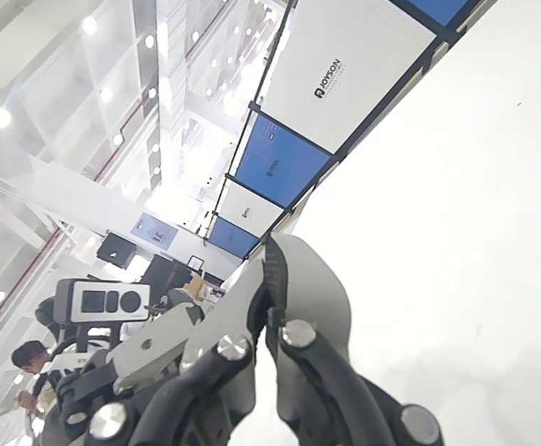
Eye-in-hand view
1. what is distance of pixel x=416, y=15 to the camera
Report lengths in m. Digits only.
2.205
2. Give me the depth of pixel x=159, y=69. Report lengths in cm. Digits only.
788.9
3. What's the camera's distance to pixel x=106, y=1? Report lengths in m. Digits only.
6.495
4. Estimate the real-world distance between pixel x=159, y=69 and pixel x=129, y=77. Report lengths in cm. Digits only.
77.7
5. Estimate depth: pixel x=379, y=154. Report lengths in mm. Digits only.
488
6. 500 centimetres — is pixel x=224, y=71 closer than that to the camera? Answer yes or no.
No.
